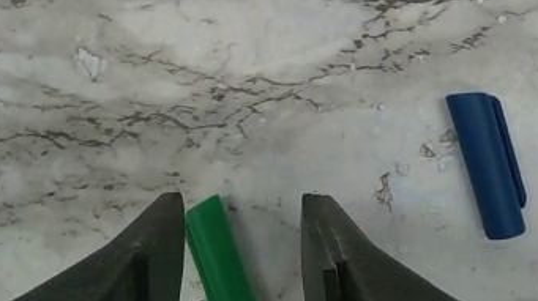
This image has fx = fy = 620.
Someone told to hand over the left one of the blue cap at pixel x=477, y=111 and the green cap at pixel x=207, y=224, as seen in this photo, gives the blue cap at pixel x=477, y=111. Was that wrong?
Yes.
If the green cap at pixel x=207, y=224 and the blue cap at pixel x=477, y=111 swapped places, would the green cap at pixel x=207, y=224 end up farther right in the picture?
Yes.
